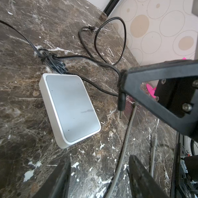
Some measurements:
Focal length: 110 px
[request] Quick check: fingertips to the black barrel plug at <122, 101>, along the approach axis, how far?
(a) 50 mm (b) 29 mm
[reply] (b)
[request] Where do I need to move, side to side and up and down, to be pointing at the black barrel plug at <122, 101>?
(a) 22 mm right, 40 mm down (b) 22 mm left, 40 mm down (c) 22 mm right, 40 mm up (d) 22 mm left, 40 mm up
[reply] (c)
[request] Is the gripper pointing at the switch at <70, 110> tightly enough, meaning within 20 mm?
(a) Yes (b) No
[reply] (b)
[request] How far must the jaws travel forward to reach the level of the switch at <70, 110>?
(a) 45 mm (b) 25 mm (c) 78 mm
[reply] (c)
